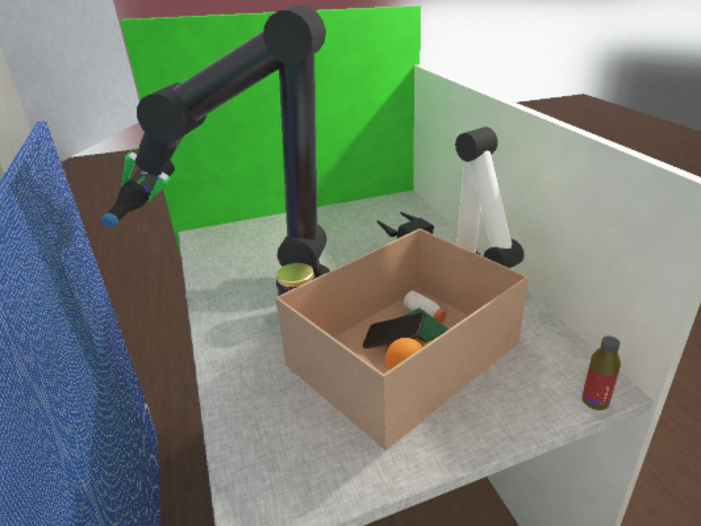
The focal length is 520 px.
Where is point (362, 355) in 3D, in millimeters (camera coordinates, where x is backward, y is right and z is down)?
(-1090, 29, 195)

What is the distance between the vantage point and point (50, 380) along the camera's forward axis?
1008 millimetres

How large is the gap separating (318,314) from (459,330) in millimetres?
318

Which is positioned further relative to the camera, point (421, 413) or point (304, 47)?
point (304, 47)

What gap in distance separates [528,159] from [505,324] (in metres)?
0.39

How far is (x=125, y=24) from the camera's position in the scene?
4.375 feet

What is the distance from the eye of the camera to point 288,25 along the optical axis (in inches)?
38.05

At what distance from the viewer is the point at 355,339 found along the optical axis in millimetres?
1136

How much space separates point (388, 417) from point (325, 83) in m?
1.06

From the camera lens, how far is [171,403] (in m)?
2.14

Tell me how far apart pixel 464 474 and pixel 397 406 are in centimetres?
15.3

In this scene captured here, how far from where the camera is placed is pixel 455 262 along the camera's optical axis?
1150 millimetres

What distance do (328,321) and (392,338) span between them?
0.482ft

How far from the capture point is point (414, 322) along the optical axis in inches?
41.61

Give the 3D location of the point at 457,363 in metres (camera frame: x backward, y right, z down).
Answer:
(-0.940, 0.199, 0.186)

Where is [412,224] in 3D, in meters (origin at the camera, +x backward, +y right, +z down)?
(-1.336, 0.166, -0.101)

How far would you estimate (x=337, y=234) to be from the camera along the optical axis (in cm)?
156.6

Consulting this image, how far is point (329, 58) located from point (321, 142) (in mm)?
251

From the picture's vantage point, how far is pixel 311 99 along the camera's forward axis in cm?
106.5
